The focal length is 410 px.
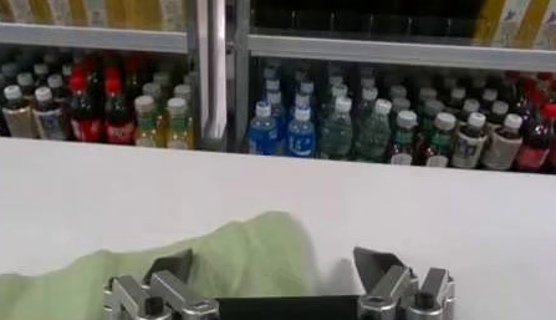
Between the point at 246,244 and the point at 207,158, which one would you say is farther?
the point at 207,158

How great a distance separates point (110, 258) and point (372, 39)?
0.68m

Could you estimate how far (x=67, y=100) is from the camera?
2.933 feet

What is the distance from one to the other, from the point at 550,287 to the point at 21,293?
267mm

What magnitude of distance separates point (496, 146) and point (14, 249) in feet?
2.93

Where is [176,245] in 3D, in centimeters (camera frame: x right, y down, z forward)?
(-5.6, 4.7, 22.0)

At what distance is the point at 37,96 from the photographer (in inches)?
33.91

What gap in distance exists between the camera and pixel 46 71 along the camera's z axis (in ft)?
3.17

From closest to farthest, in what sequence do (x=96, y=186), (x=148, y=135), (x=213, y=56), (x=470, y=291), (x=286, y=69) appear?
1. (x=470, y=291)
2. (x=96, y=186)
3. (x=213, y=56)
4. (x=148, y=135)
5. (x=286, y=69)

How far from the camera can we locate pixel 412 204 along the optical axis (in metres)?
0.26

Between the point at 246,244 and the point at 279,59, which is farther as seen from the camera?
the point at 279,59

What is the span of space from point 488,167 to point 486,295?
30.62 inches

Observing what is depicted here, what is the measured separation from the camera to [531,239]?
24.4 centimetres

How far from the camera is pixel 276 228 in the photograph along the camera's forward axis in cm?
23.3

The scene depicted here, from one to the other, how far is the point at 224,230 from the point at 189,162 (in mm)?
72

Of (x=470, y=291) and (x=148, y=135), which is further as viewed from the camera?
(x=148, y=135)

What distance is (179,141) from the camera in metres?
0.91

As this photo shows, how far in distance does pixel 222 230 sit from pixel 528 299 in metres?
0.16

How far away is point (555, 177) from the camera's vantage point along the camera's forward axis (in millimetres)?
300

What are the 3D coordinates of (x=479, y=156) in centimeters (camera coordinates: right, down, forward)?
(43.2, -0.8, 88.6)

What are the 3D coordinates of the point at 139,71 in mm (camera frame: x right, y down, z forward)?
(-328, -208, 956)

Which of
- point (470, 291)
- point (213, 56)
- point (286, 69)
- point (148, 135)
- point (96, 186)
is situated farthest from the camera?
point (286, 69)

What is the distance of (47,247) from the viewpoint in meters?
0.21
